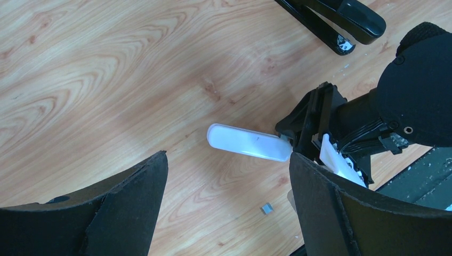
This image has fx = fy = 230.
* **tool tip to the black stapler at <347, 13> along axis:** 20 cm
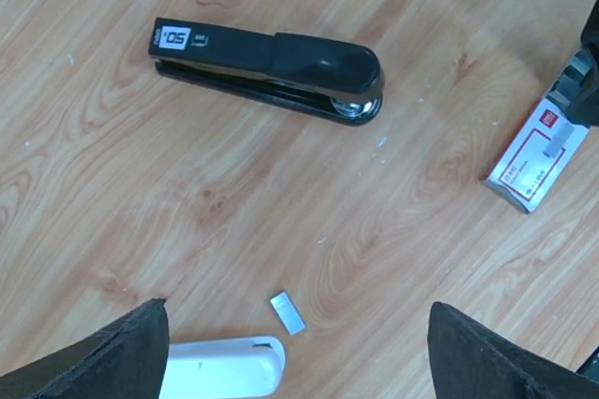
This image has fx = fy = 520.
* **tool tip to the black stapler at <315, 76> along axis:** 18 cm
